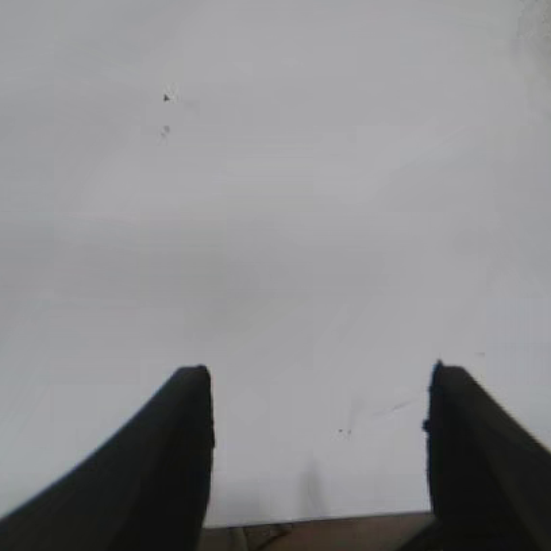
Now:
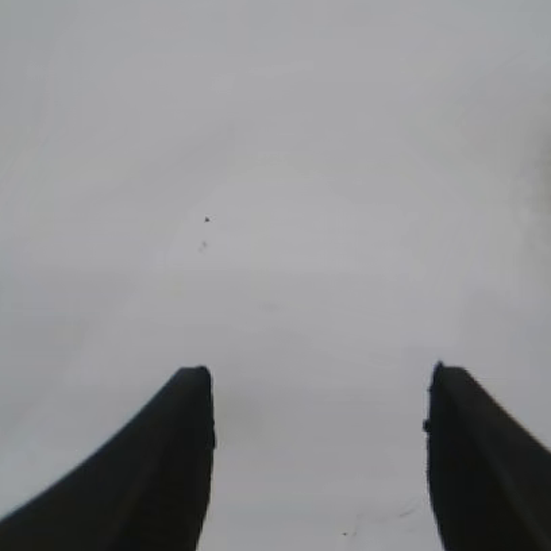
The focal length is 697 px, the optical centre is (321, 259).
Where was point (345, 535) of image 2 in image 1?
[340, 431]
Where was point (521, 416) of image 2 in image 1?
[522, 295]
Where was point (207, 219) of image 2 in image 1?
[169, 98]
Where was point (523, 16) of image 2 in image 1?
out of view
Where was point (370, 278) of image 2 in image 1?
[355, 151]
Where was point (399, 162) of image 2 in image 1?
[382, 5]
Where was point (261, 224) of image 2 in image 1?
[229, 95]
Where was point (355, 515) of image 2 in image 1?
[350, 410]
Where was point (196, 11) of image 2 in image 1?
out of view
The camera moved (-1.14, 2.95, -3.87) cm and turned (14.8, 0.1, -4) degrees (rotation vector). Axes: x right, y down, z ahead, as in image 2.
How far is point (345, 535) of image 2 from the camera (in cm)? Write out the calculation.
Match in image 1: (340, 431)
Lens distortion: small
Without the rotation = (340, 431) rotated by (-14.8, -0.1, 4) degrees = (321, 641)
Parallax in y = 641 - 535 = 106 px
Pixels from centre = 641 - 259 = 382 px
Depth = (focal length · move down - pixels from centre · move ahead) / parallax = (697 · 2.95 - 382 · (-3.87)) / 106 = (2056.15 - (-1478.34)) / 106 = 3534.49 / 106 = 33.3 cm
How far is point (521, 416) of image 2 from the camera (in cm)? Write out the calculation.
Match in image 1: (522, 295)
Lens distortion: small
Without the rotation = (522, 295) rotated by (-14.8, -0.1, 4) degrees = (521, 497)
Parallax in y = 497 - 416 = 81 px
Pixels from centre = 497 - 259 = 238 px
Depth = (focal length · move down - pixels from centre · move ahead) / parallax = (697 · 2.95 - 238 · (-3.87)) / 81 = (2056.15 - (-921.06)) / 81 = 2977.21 / 81 = 36.8 cm
